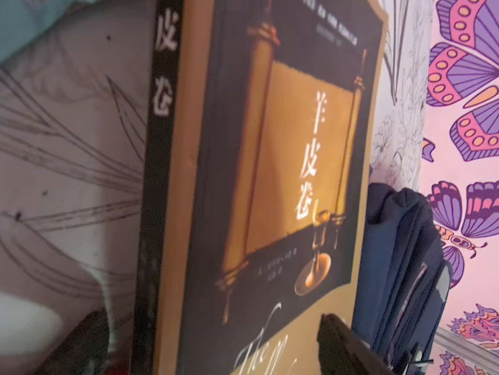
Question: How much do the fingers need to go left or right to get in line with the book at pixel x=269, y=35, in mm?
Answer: Right by 18 millimeters.

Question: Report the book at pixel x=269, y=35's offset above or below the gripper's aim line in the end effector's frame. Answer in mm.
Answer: Up by 81 millimeters.

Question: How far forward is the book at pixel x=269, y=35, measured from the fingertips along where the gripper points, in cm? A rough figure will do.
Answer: 3 centimeters.

